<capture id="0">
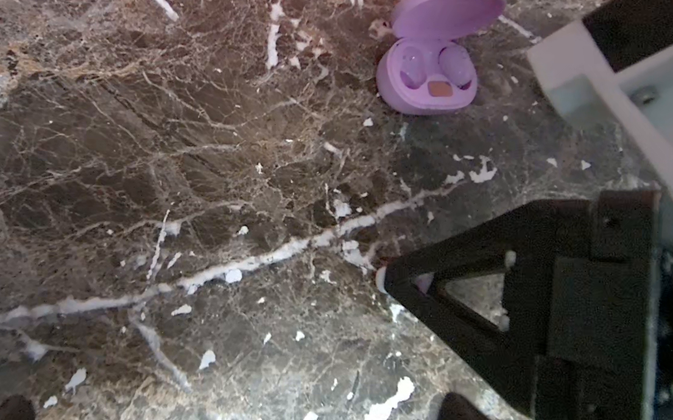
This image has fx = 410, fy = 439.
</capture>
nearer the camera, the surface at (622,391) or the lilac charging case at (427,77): The surface at (622,391)
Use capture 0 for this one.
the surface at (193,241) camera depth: 0.18 m
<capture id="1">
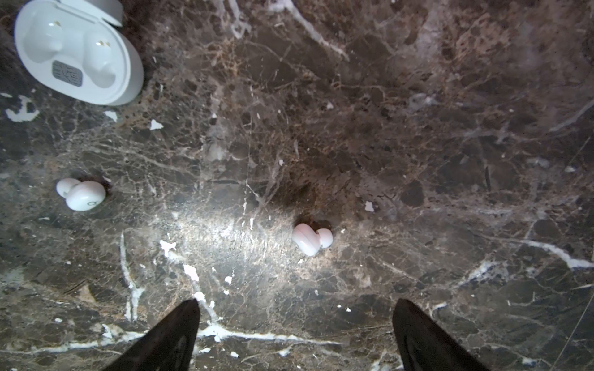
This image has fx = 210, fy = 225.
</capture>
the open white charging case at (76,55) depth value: 0.11 m
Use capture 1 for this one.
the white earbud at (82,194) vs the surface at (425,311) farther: The surface at (425,311)
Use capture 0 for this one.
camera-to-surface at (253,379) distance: 0.19 m
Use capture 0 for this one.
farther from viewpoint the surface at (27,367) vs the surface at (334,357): The surface at (334,357)
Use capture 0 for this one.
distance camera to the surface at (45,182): 0.15 m
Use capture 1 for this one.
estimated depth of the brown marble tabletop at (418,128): 0.13 m
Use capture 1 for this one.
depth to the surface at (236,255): 0.15 m
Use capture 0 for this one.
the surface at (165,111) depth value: 0.18 m
